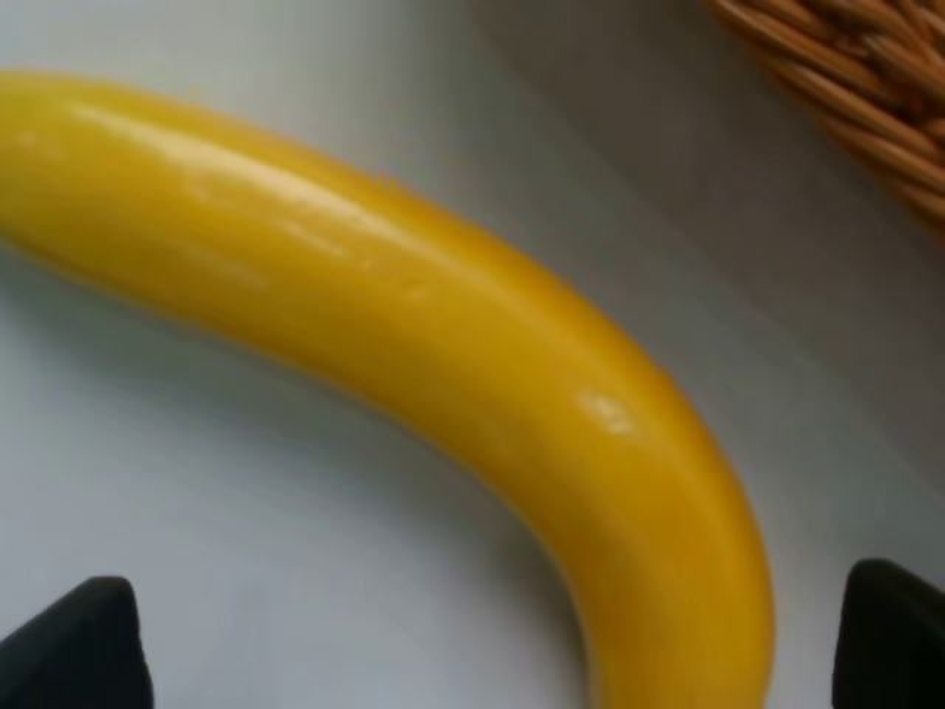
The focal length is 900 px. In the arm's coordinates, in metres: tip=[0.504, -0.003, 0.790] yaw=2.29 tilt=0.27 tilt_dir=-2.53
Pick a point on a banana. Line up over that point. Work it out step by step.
Banana: at (443, 338)
Spot straight below the gripper: (471, 477)
Gap right in the picture ≈ -0.005 m
Gap up in the picture ≈ 0.027 m
Picture right, in the arm's axes = (cos(yaw), sin(yaw)) = (cos(2.29), sin(2.29)) = (-0.659, 0.752)
Picture up, in the arm's axes = (-sin(yaw), cos(yaw)) = (-0.752, -0.659)
Move = gap right * picture right + gap up * picture up = -0.005 * (-0.659, 0.752) + 0.027 * (-0.752, -0.659) = (-0.017, -0.022) m
Target = tip + move = (0.504, -0.003) + (-0.017, -0.022) = (0.487, -0.025) m
Distance to move = sqrt((-0.017)^2 + (-0.022)^2) = 0.028 m
Already lined up (within 0.02 m)? 0.028 >= 0.02, so no
